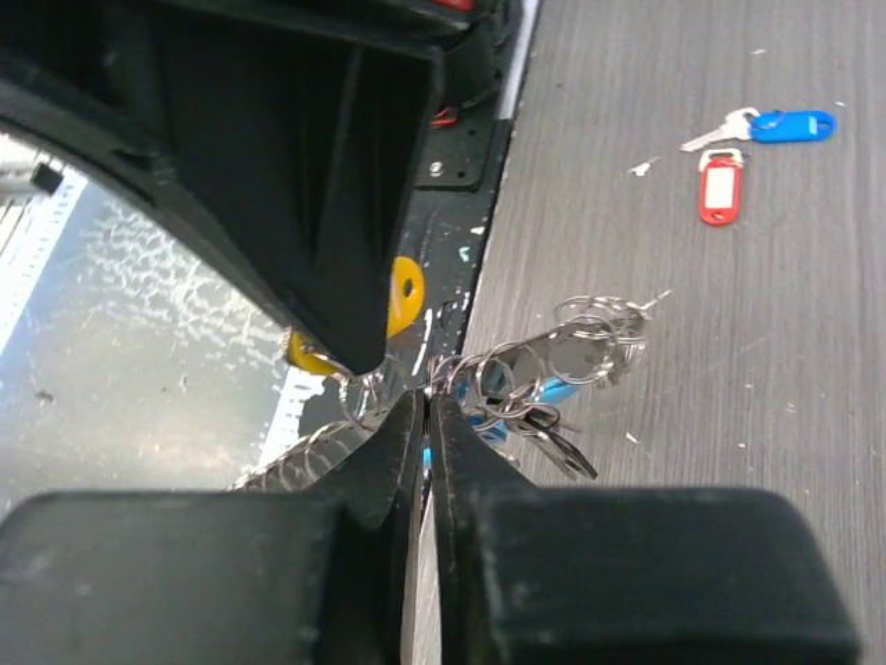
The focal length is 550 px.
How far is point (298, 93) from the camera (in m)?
0.108
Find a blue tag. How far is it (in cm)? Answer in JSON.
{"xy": [777, 125], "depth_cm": 35.6}
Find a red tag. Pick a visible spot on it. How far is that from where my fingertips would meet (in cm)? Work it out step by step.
Where the fingertips would meet: at (427, 403), depth ≈ 14.9 cm
Red tag: at (721, 165), depth ≈ 35.6 cm
Ahead = object depth - fingertip depth = 35.6 - 14.9 = 20.7 cm
Right of the fingertips ≈ 19.1 cm
Down from the fingertips ≈ -13.2 cm
Total distance = √(ahead² + right² + down²) = √(20.7² + 19.1² + (-13.2)²) = 31.1 cm
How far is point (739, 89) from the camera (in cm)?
37.9
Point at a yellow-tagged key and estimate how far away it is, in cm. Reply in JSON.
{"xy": [407, 280], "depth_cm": 16.2}
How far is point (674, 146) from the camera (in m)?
0.379
